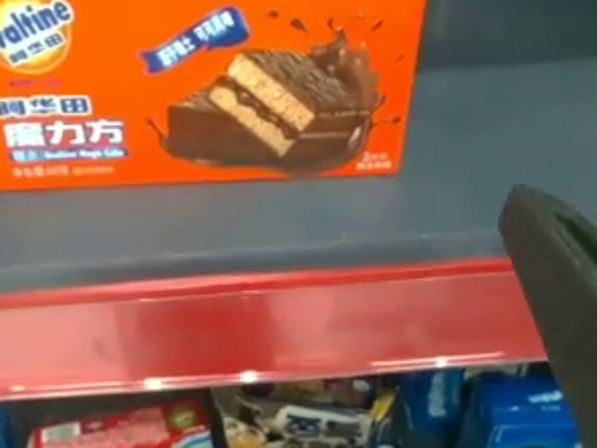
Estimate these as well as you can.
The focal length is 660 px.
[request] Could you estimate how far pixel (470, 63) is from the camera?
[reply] About 0.369 m.
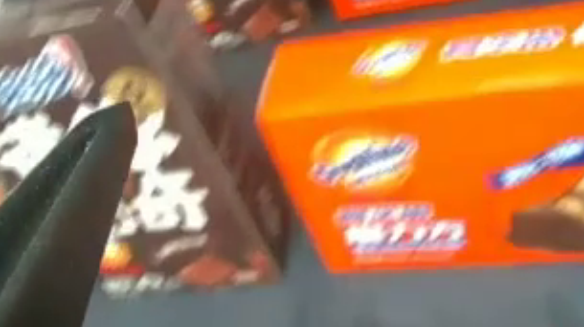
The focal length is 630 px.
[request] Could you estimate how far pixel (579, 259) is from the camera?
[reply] About 0.248 m.
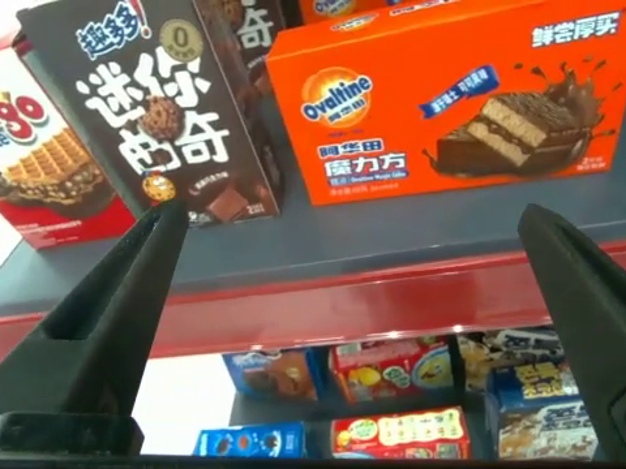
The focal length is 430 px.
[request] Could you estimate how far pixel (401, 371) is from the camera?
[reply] About 0.564 m.
